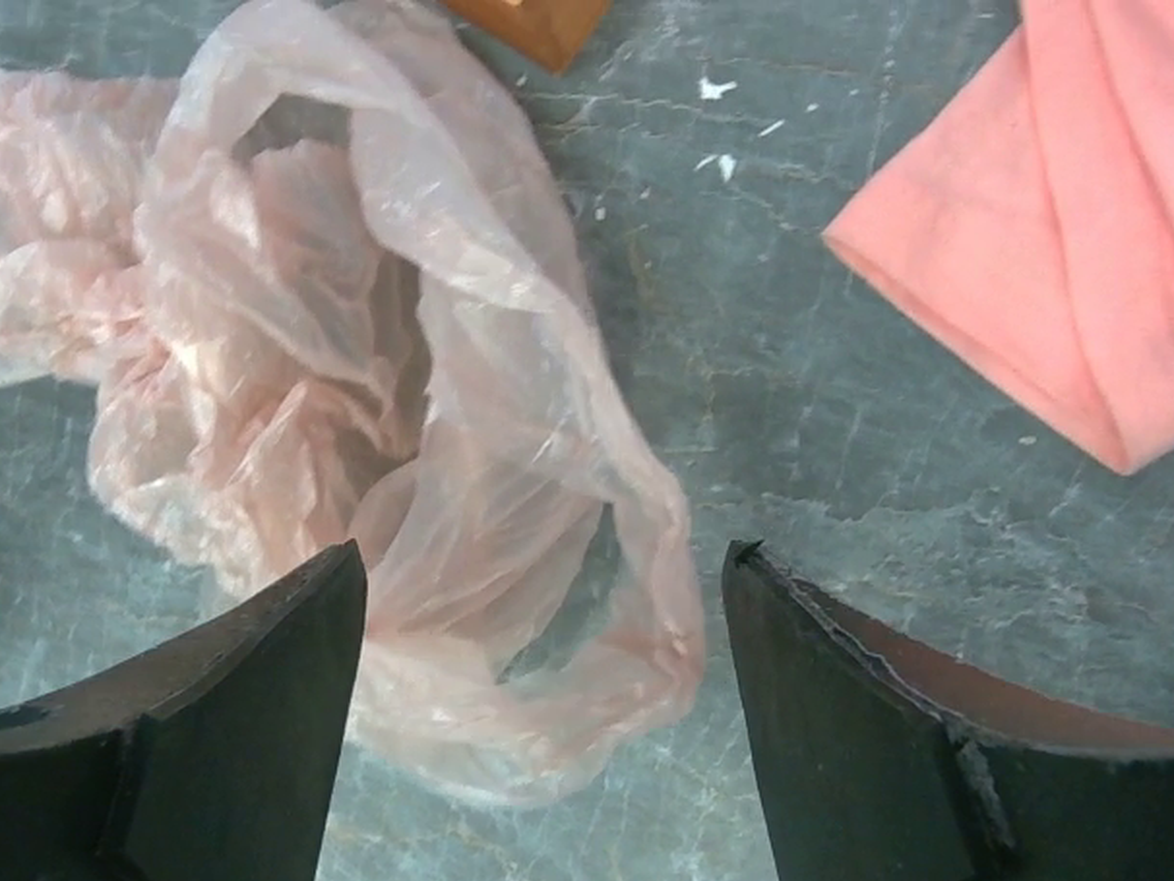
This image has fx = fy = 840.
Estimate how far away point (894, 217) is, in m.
0.246
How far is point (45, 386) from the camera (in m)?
0.331
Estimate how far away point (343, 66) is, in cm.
21.2
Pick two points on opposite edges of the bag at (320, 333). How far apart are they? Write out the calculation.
Actual span ~ 17.2 cm
Edge pixels: (176, 557), (489, 75)
Apparent span = sqrt((489 - 176)**2 + (557 - 75)**2) = 575 px
